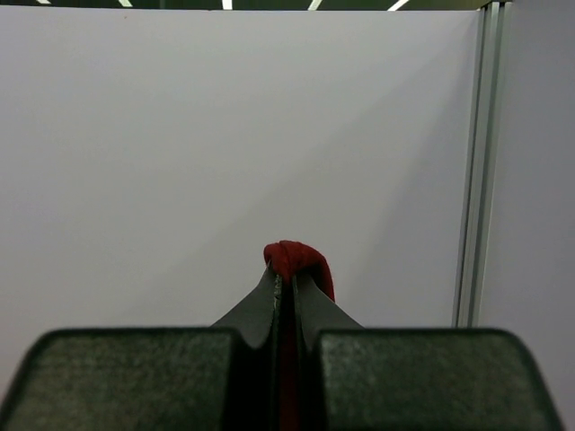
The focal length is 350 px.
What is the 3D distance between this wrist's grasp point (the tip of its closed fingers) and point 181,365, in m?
0.118

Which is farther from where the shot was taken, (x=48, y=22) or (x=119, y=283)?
(x=119, y=283)

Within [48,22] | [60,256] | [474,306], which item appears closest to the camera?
[48,22]

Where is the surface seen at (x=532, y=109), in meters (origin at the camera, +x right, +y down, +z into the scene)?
(0.320, -0.145, 0.461)

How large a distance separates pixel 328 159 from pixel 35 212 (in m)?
0.422

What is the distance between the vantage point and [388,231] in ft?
1.818

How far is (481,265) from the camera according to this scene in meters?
0.562

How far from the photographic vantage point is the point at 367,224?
0.547m

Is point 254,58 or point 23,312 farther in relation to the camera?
point 23,312

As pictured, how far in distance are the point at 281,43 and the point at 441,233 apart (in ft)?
1.230

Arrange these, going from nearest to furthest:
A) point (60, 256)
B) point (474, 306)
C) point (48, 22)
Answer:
1. point (48, 22)
2. point (60, 256)
3. point (474, 306)

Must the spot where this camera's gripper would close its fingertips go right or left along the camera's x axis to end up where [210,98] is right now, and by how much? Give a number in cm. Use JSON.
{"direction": "left", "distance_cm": 10.8}

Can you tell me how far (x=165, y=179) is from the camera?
498 millimetres

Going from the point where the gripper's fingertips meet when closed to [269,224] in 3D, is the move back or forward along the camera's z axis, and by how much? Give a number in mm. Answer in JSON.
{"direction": "forward", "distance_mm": 383}

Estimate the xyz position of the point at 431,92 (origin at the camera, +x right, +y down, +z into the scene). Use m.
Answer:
(0.202, -0.183, 0.503)

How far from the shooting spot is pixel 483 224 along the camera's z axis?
54.5 centimetres

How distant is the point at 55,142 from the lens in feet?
1.541

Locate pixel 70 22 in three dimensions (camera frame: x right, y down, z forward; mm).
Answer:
(-276, -246, 436)

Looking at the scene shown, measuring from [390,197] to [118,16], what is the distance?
443 mm

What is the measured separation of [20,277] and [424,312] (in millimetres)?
638

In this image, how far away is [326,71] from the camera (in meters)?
0.482

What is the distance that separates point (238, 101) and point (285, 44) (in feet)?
0.322

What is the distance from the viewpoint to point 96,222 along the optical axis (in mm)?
502

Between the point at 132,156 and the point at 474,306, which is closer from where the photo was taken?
the point at 132,156

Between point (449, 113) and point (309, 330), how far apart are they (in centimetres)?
52.7

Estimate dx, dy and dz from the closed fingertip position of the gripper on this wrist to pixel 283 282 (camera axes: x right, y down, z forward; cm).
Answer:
(-0.1, 0.1, -3.6)

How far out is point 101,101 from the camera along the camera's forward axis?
0.463 metres
